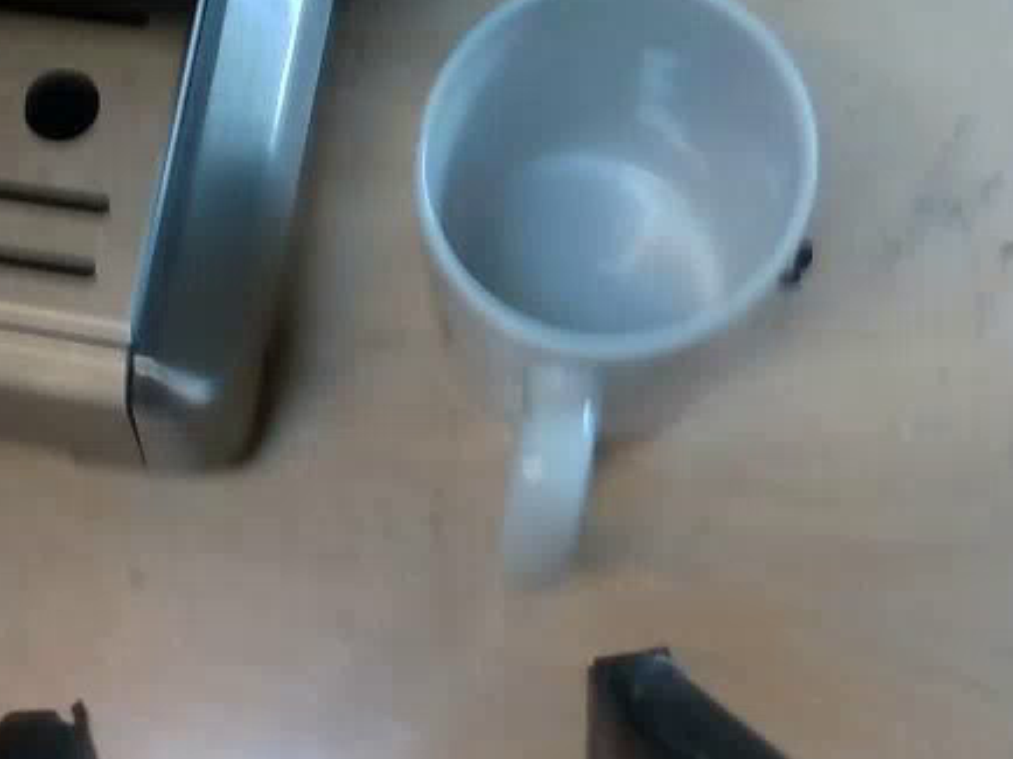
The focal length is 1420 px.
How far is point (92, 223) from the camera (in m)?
0.345
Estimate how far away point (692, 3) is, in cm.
29.9
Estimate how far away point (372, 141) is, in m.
0.401
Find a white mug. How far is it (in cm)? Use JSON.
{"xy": [619, 159], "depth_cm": 37.5}
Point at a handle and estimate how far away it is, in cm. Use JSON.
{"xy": [563, 395], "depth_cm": 29.8}
